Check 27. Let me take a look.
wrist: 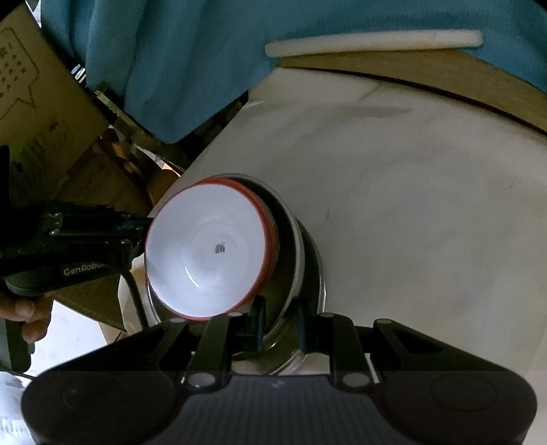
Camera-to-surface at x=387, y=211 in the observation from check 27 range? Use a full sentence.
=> The camera sees the surface at x=387, y=211 in the observation from check 27 at a depth of 0.210 metres.
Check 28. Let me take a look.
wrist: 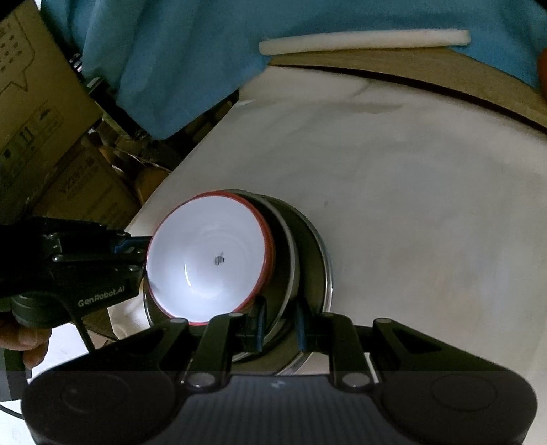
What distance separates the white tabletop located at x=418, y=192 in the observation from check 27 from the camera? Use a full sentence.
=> The range from the camera to the white tabletop located at x=418, y=192 in the observation from check 27 is 0.206 metres.
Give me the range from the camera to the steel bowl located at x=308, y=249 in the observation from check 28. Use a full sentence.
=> The range from the camera to the steel bowl located at x=308, y=249 in the observation from check 28 is 0.161 metres.
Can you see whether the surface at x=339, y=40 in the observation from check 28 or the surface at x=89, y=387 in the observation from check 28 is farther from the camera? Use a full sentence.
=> Comparing the surface at x=339, y=40 in the observation from check 28 with the surface at x=89, y=387 in the observation from check 28, the object at greater depth is the surface at x=339, y=40 in the observation from check 28.
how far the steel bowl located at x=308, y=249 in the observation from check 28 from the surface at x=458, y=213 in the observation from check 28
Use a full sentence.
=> Going straight from the steel bowl located at x=308, y=249 in the observation from check 28 to the surface at x=458, y=213 in the observation from check 28 covers 0.136 metres.
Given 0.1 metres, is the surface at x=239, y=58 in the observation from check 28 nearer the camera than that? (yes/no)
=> No.
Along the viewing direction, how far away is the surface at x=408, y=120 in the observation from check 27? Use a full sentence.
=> The surface at x=408, y=120 in the observation from check 27 has a depth from the camera of 0.237 metres.
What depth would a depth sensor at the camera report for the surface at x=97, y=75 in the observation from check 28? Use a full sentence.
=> Seen from the camera, the surface at x=97, y=75 in the observation from check 28 lies at a depth of 0.179 metres.
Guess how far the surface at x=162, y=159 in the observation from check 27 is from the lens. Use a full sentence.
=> From the lens, the surface at x=162, y=159 in the observation from check 27 is about 0.335 metres away.
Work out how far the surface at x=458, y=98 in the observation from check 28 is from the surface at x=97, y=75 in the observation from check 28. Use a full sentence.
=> As the crow flies, the surface at x=458, y=98 in the observation from check 28 to the surface at x=97, y=75 in the observation from check 28 is 0.358 metres.
